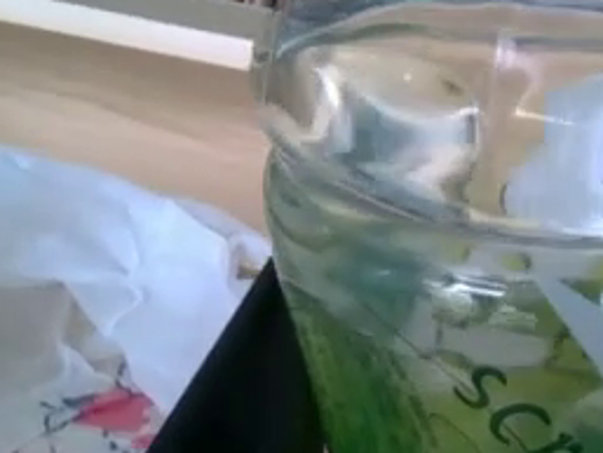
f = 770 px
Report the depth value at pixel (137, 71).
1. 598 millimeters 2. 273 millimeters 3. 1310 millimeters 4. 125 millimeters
1. 598 millimeters
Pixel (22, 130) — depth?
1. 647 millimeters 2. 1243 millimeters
1. 647 millimeters
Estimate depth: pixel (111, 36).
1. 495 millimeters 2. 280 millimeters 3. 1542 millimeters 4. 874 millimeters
1. 495 millimeters
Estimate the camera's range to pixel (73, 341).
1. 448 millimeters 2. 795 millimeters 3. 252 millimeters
1. 448 millimeters
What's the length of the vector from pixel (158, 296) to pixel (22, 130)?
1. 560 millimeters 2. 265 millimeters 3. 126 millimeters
2. 265 millimeters
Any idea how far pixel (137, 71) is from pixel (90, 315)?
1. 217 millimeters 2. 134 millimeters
1. 217 millimeters
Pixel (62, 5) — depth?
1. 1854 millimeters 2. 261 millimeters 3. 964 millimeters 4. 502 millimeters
4. 502 millimeters
